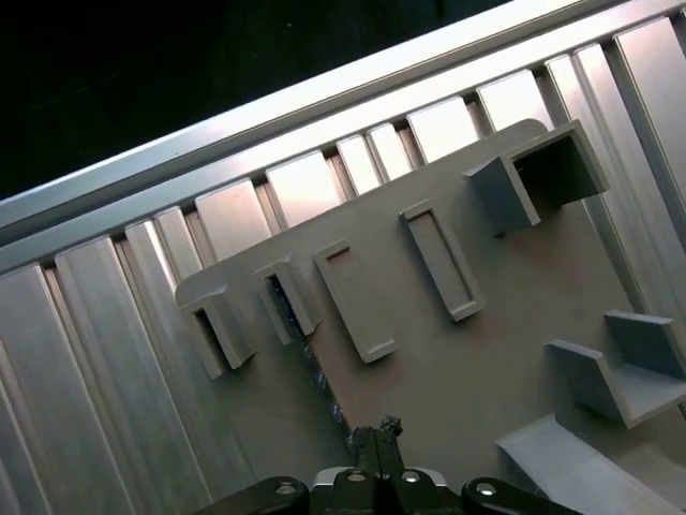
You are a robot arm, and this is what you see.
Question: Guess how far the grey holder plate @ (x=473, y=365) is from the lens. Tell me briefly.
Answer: Approximately 213 mm.

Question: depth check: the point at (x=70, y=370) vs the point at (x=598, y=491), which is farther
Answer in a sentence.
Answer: The point at (x=70, y=370) is deeper.

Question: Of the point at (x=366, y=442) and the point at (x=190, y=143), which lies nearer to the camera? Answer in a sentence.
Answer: The point at (x=366, y=442) is the nearer one.

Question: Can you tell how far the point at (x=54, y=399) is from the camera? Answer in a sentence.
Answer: The depth is 215 mm.

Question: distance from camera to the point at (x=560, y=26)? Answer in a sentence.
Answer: I'd say 223 mm.

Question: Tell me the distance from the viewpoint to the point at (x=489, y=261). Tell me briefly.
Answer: About 213 mm.

